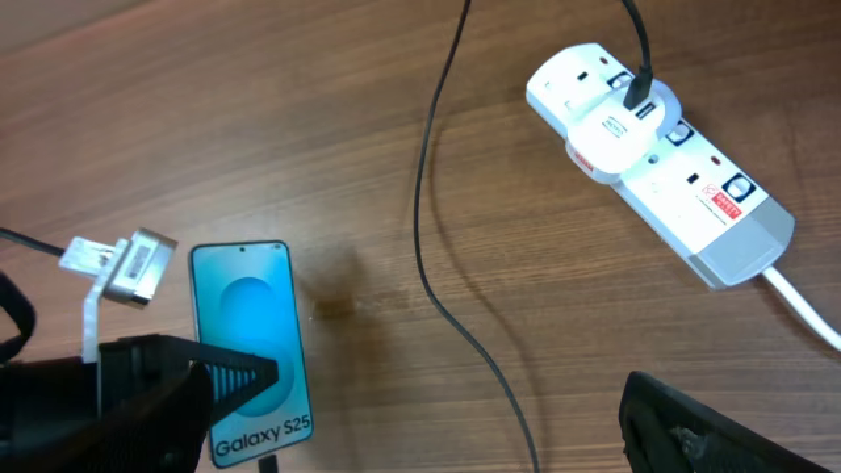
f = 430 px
[INFO] forward distance from the jaw tips along the approach axis to the phone: 17.4 cm.
[INFO] left or right from the fingertips to the phone: Left.
